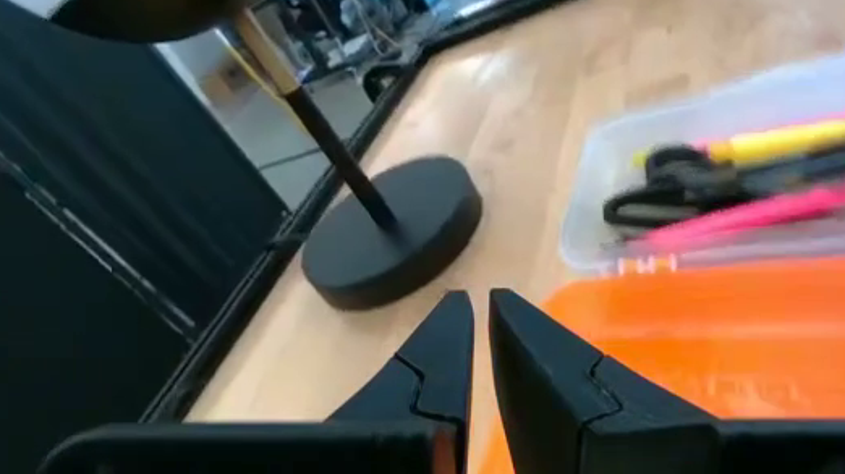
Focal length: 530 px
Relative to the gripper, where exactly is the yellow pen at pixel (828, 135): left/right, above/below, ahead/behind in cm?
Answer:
Right: 19.8 cm, up: 0.2 cm, forward: 17.3 cm.
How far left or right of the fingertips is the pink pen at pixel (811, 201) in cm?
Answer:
Right: 17.2 cm.
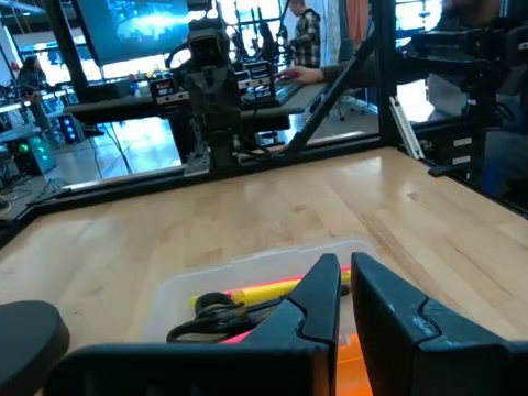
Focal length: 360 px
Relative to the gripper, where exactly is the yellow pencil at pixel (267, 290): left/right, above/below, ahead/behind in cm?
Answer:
Left: 5.1 cm, down: 14.5 cm, forward: 20.1 cm.
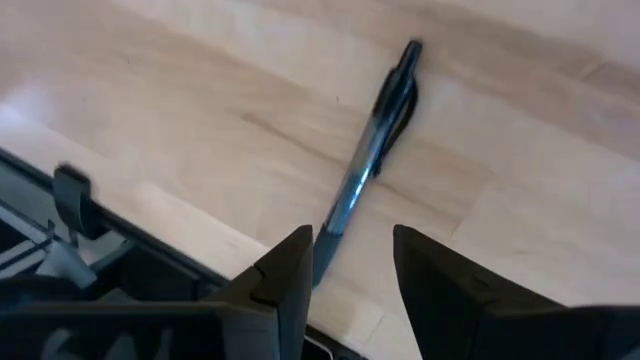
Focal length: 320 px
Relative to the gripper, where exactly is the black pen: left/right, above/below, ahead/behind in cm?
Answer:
Right: 1.0 cm, up: 1.9 cm, forward: 3.3 cm.
